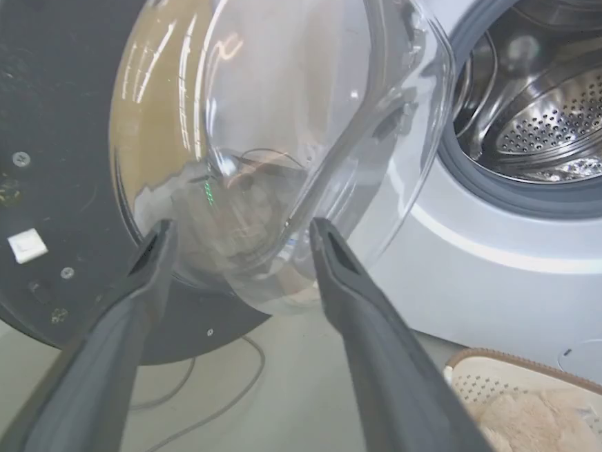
Tell me how far into the scene the spot at x=535, y=271 sits, measured from the camera. Answer: 55.7 cm
Checking: how far is the spot at x=585, y=104 from my camera right now? Answer: 72.3 cm
distance from camera to the spot at x=472, y=118? Answer: 82.7 cm
So how far away from us is the spot at x=177, y=397 in this picture? Answer: 58.6 cm
Estimate how far from the lens the spot at x=585, y=40 is. Answer: 67.1 cm
Depth reading at the spot at x=583, y=93? Answer: 71.8 cm
